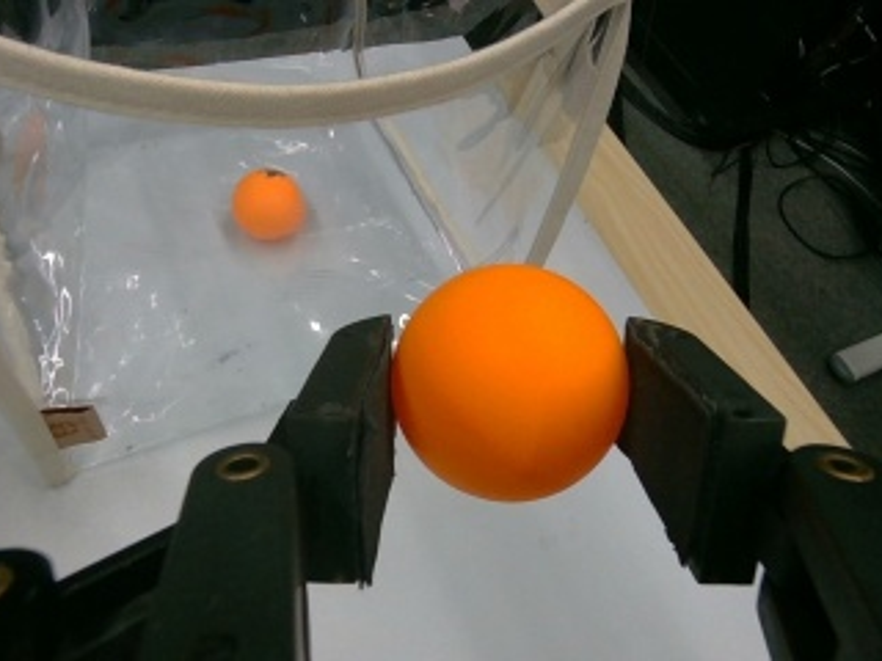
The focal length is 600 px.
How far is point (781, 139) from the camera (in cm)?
162.8
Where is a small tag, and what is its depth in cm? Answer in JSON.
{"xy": [73, 420], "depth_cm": 23.8}
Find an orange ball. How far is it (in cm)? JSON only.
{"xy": [268, 194], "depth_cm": 33.5}
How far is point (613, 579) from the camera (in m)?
0.306
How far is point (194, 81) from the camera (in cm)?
11.8
